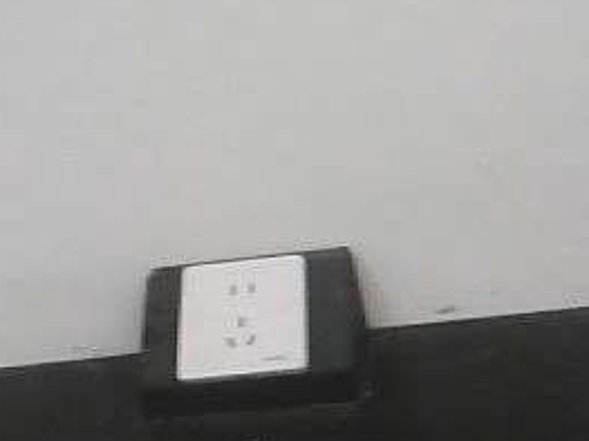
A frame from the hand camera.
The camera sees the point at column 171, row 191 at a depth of 75.6 centimeters.
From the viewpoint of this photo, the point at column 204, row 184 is 75.1 centimeters away.
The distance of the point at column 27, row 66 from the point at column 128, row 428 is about 24.6 centimeters.
